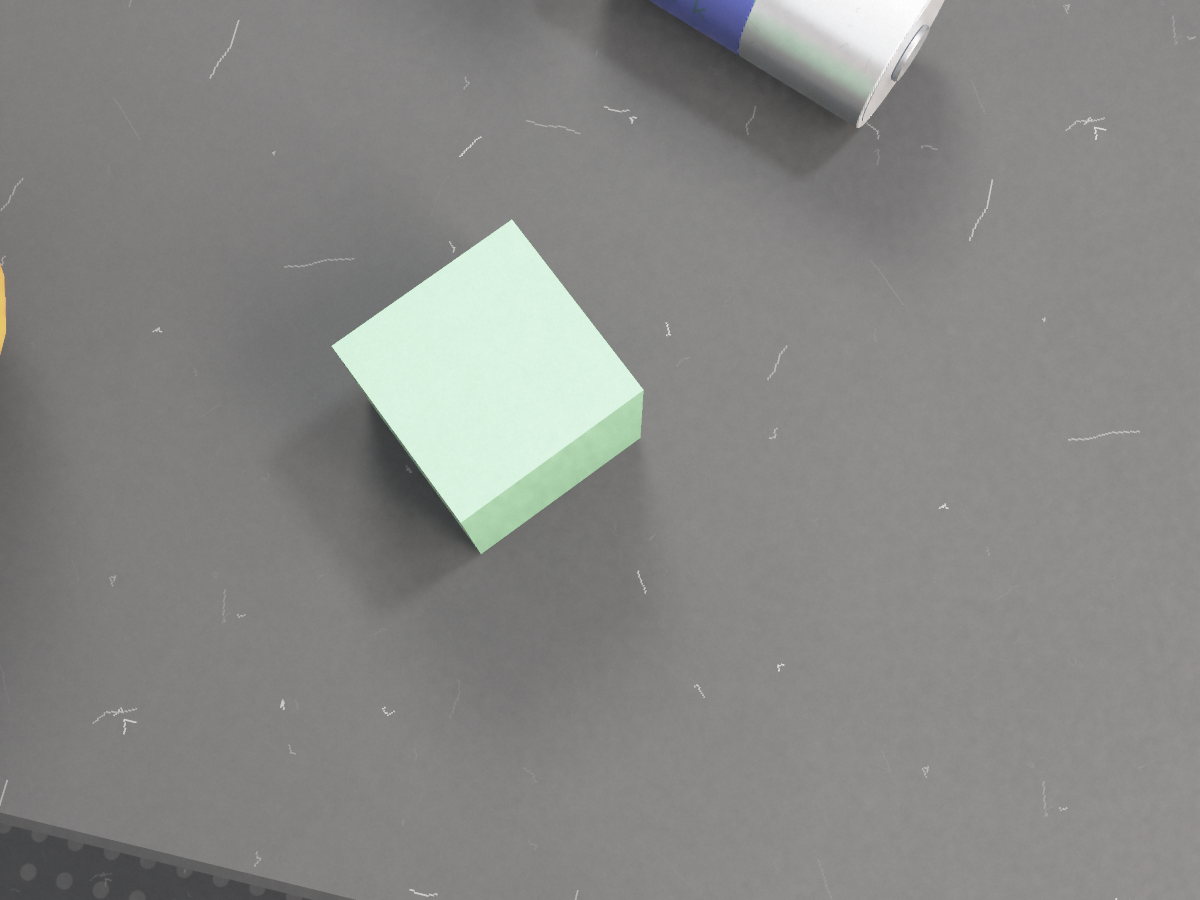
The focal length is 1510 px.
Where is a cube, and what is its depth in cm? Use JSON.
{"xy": [495, 385], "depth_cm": 24.8}
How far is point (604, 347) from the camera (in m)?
0.25
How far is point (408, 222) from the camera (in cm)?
29.3
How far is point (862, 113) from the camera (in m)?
0.28
